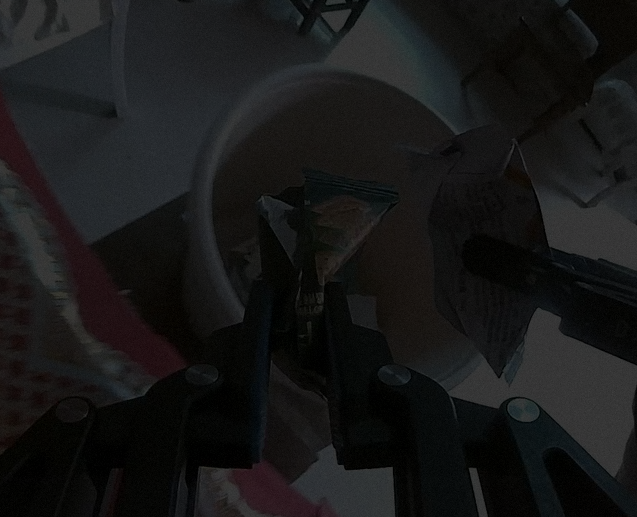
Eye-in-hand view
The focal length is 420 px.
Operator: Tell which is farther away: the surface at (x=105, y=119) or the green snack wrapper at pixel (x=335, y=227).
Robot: the surface at (x=105, y=119)
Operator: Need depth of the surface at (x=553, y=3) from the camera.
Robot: 56.0 inches
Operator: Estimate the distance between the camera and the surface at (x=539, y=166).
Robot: 66.6 inches
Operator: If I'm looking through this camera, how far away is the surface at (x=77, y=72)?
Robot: 35.5 inches
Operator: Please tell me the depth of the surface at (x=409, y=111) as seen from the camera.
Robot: 13.9 inches
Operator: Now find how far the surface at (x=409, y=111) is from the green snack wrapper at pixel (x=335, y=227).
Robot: 10.4 inches
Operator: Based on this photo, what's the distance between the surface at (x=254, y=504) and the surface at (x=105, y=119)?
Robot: 39.7 inches
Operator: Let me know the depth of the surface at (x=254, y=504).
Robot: 6.4 inches
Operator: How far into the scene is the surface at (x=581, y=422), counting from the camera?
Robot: 52.7 inches
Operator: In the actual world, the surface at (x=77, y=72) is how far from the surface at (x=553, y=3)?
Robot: 74.8 inches
